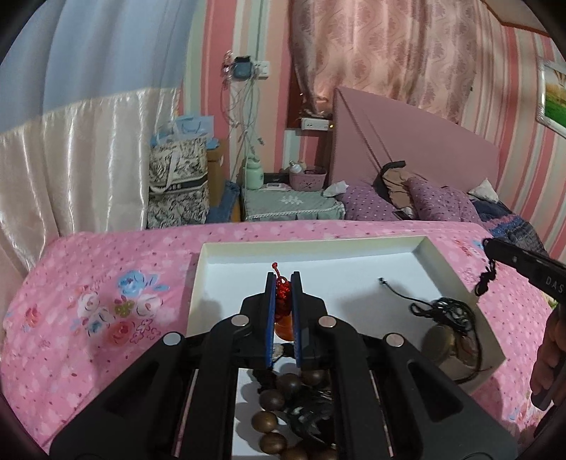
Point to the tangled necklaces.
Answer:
(449, 333)

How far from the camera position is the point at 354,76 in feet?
3.068

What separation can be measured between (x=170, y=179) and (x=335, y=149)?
2.558 ft

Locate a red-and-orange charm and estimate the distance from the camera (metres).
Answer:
(283,311), 0.110 metres

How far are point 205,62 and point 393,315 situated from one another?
3.856ft

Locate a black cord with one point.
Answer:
(484, 281)

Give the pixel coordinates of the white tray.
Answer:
(318, 255)

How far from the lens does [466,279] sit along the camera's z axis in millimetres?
251

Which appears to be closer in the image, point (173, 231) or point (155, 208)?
point (173, 231)

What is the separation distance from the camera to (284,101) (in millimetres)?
981

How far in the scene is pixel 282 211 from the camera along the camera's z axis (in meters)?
0.970

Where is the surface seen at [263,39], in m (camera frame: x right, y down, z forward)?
(-0.098, -0.899, 0.768)

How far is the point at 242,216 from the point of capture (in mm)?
1006

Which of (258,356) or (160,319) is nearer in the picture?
(258,356)

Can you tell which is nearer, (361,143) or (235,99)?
(235,99)

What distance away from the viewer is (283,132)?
107.4 centimetres

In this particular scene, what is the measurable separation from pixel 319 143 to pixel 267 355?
1192 millimetres

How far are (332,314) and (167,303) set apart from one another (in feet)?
0.591

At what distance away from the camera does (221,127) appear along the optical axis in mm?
1004

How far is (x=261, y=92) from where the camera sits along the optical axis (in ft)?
3.068

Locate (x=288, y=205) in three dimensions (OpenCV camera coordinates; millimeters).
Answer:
(24, -94, 1017)
